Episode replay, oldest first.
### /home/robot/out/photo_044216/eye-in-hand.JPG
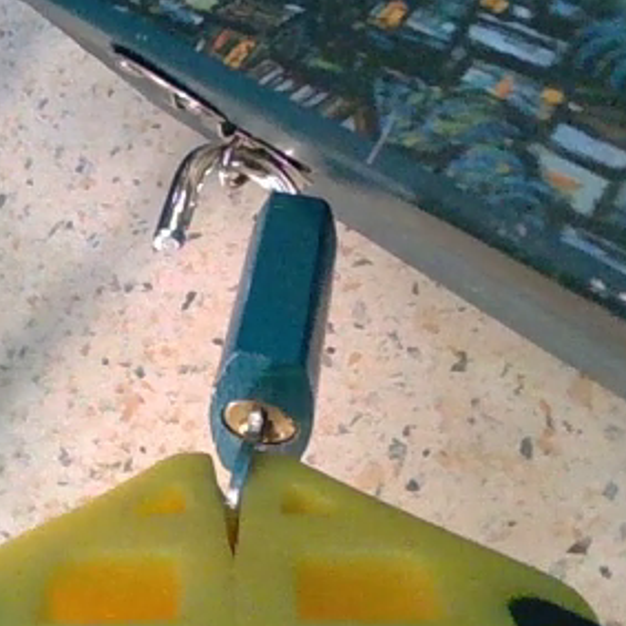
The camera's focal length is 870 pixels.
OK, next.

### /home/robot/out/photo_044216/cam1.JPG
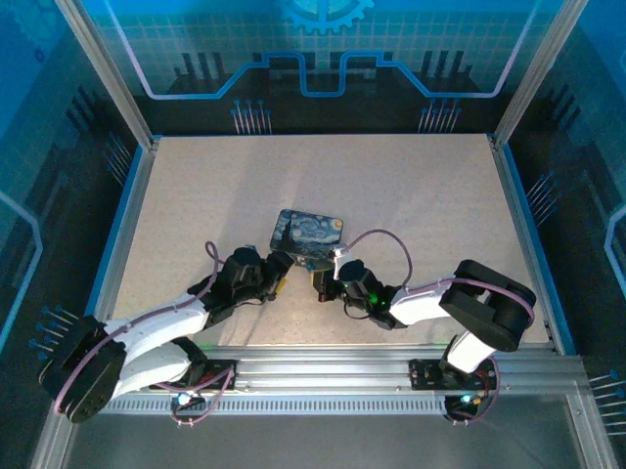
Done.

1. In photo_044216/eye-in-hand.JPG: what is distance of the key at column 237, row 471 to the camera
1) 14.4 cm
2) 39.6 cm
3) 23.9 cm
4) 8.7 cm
4)
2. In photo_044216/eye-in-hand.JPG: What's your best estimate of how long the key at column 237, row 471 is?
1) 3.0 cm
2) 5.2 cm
1)
